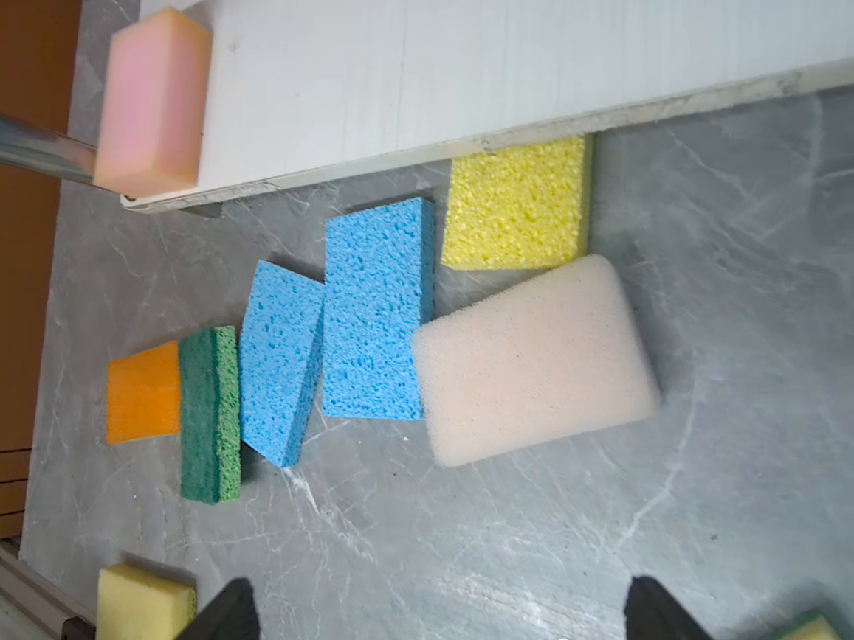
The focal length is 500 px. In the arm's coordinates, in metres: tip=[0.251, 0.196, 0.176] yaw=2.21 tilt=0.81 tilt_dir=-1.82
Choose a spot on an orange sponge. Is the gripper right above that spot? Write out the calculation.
Orange sponge: at (144, 377)
Spot straight below the gripper: (629, 475)
Offset right in the picture ≈ -0.389 m
Offset up in the picture ≈ 0.049 m
Picture right, in the arm's axes = (cos(yaw), sin(yaw)) = (cos(2.21), sin(2.21)) = (-0.597, 0.803)
Picture up, in the arm's axes = (-sin(yaw), cos(yaw)) = (-0.803, -0.597)
Move = offset right × picture right + offset up × picture up = -0.389 × (-0.597, 0.803) + 0.049 × (-0.803, -0.597) = (0.193, -0.342) m
Target = tip + move = (0.251, 0.196) + (0.193, -0.342) = (0.444, -0.146) m
Length of the move = √(0.193² + (-0.342)²) = 0.393 m
Lined up (within 0.02 m)? 0.393 ≥ 0.02, so no
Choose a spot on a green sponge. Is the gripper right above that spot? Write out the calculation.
Green sponge: at (208, 349)
Spot straight below the gripper: (629, 475)
Offset right in the picture ≈ -0.276 m
Offset up in the picture ≈ 0.066 m
Picture right, in the arm's axes = (cos(yaw), sin(yaw)) = (cos(2.21), sin(2.21)) = (-0.597, 0.803)
Picture up, in the arm's axes = (-sin(yaw), cos(yaw)) = (-0.803, -0.597)
Move = offset right × picture right + offset up × picture up = -0.276 × (-0.597, 0.803) + 0.066 × (-0.803, -0.597) = (0.112, -0.261) m
Target = tip + move = (0.251, 0.196) + (0.112, -0.261) = (0.363, -0.065) m
Length of the move = √(0.112² + (-0.261)²) = 0.284 m
Lined up (within 0.02 m)? 0.284 ≥ 0.02, so no
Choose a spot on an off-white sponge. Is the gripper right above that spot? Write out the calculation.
Off-white sponge: at (533, 365)
Spot straight below the gripper: (629, 475)
Offset right in the picture ≈ -0.036 m
Offset up in the picture ≈ 0.048 m
Picture right, in the arm's axes = (cos(yaw), sin(yaw)) = (cos(2.21), sin(2.21)) = (-0.597, 0.803)
Picture up, in the arm's axes = (-sin(yaw), cos(yaw)) = (-0.803, -0.597)
Move = offset right × picture right + offset up × picture up = -0.036 × (-0.597, 0.803) + 0.048 × (-0.803, -0.597) = (-0.017, -0.058) m
Target = tip + move = (0.251, 0.196) + (-0.017, -0.058) = (0.234, 0.138) m
Length of the move = √((-0.017)² + (-0.058)²) = 0.060 m
Lined up (within 0.02 m)? 0.060 ≥ 0.02, so no
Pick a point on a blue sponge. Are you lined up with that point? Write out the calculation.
Blue sponge: at (376, 242)
Spot straight below the gripper: (629, 475)
Offset right in the picture ≈ -0.138 m
Offset up in the picture ≈ 0.121 m
Picture right, in the arm's axes = (cos(yaw), sin(yaw)) = (cos(2.21), sin(2.21)) = (-0.597, 0.803)
Picture up, in the arm's axes = (-sin(yaw), cos(yaw)) = (-0.803, -0.597)
Move = offset right × picture right + offset up × picture up = -0.138 × (-0.597, 0.803) + 0.121 × (-0.803, -0.597) = (-0.015, -0.183) m
Target = tip + move = (0.251, 0.196) + (-0.015, -0.183) = (0.236, 0.013) m
Length of the move = √((-0.015)² + (-0.183)²) = 0.184 m
Lined up (within 0.02 m)? 0.184 ≥ 0.02, so no
